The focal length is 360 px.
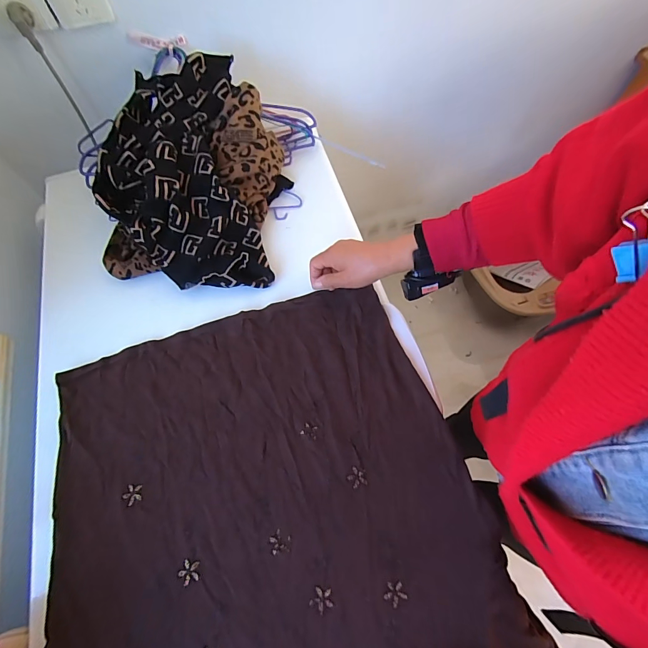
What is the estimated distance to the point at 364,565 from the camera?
422 mm

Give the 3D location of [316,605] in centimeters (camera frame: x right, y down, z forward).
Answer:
(-0.8, 32.1, 40.6)

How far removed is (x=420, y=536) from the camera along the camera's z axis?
0.431 metres

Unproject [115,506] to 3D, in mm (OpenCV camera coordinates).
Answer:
(-266, 232, 452)

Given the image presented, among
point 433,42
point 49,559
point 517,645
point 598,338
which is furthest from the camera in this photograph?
point 433,42

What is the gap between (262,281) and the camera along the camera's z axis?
1.885 ft

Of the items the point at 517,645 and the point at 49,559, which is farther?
the point at 49,559

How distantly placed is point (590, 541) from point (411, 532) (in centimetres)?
26.0

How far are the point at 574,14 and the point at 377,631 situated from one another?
1279 millimetres

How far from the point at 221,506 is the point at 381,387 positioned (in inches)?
10.23

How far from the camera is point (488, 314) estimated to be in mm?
1434

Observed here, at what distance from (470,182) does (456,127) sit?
0.797ft

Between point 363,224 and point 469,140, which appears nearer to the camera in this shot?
point 469,140

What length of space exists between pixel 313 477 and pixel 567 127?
133.9 centimetres

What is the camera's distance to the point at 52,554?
43.5cm

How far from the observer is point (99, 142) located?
2.188ft

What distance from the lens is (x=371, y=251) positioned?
1.607ft

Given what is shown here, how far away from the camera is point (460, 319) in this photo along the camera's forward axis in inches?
57.68

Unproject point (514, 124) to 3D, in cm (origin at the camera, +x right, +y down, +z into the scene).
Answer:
(58.6, -61.5, 109.3)

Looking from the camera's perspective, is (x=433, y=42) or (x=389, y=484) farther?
(x=433, y=42)

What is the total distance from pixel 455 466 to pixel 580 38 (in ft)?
3.702

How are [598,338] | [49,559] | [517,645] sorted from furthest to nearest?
[49,559]
[517,645]
[598,338]

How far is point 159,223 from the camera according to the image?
53.4 cm
